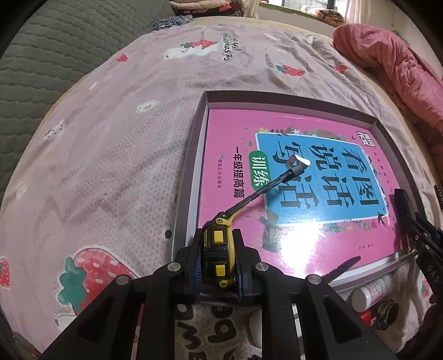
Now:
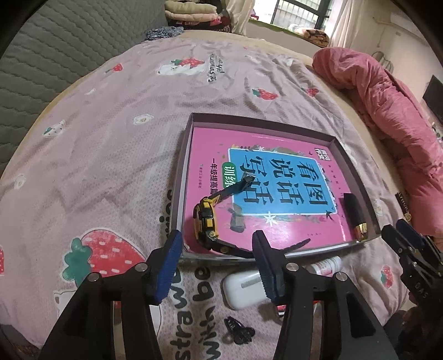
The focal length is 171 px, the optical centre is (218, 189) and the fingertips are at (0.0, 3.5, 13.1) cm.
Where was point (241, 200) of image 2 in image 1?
[277, 204]
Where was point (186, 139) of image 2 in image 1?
[198, 124]
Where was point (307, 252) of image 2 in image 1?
[358, 273]
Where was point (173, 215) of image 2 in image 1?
[178, 231]
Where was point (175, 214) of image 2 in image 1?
[182, 229]
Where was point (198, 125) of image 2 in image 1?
[214, 106]
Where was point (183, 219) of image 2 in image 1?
[196, 235]
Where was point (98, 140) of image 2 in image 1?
[97, 136]
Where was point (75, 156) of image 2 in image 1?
[72, 157]
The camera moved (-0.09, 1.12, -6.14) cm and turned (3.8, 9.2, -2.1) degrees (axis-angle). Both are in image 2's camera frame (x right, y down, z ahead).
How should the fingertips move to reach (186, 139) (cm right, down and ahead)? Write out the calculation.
In image 1: (198, 124)
Lens distortion: too large to triangulate
Depth ≈ 23.3 cm
Right of the camera ≈ -4.6 cm
Down from the camera ≈ -7.1 cm
From the fingertips = (right, down, depth) - fingertips = (-4.6, -7.1, 23.3) - (0.0, 3.5, 13.1) = (-4.6, -10.6, 10.2) cm
Would closing now pinch that exact spot? no
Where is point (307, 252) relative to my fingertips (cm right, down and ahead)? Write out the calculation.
In image 1: (358, 273)
Lens distortion: too large to triangulate
Depth ≈ 15.2 cm
Right of the camera ≈ 9.2 cm
Down from the camera ≈ 6.5 cm
From the fingertips = (right, down, depth) - fingertips = (9.2, 6.5, 15.2) - (0.0, 3.5, 13.1) = (9.2, 3.0, 2.1) cm
Would closing now pinch that exact spot? no
